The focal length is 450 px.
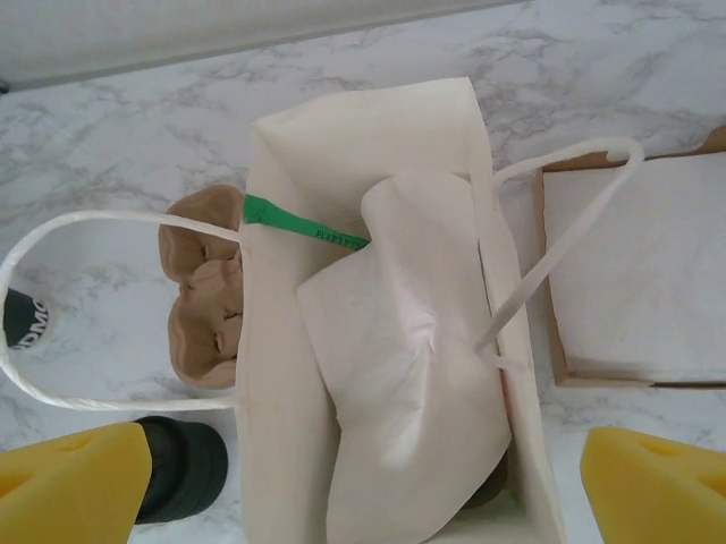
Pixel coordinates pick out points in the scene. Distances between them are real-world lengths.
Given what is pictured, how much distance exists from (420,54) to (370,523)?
526 millimetres

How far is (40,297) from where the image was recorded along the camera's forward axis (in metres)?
0.587

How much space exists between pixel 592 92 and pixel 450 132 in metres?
0.356

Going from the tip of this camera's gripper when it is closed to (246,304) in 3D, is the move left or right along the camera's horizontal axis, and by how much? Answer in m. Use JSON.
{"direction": "left", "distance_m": 0.052}

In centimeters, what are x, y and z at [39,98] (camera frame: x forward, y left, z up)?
(73.2, 53.5, 29.4)

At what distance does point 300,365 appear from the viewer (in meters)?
0.252

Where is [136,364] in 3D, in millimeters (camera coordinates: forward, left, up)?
(514, 262, -103)

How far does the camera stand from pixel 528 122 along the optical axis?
487mm

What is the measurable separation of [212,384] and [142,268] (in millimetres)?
229

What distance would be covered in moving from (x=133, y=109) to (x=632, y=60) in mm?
661

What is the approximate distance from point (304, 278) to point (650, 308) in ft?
0.966

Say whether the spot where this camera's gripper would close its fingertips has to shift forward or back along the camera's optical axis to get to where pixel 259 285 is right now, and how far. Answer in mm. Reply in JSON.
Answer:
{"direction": "forward", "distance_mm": 118}

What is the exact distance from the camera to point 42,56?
28.44 inches

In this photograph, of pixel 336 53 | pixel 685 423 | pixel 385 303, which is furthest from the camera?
pixel 336 53

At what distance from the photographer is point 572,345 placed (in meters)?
0.380

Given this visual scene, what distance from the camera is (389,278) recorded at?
256 mm

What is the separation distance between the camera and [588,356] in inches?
14.71

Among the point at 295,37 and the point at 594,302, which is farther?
the point at 295,37

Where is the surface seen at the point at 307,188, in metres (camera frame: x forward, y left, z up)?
(0.268, 0.033, 0.052)

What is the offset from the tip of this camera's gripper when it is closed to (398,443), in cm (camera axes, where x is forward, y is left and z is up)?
(13.0, -1.7, -4.8)

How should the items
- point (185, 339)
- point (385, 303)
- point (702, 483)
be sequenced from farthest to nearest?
point (185, 339), point (385, 303), point (702, 483)

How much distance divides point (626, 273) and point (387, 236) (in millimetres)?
246

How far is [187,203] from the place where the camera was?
48.9 cm

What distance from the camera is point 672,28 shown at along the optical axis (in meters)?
0.479

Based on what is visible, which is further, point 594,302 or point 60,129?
point 60,129

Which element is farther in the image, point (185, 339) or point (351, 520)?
point (185, 339)

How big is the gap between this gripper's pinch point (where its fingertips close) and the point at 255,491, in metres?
0.114
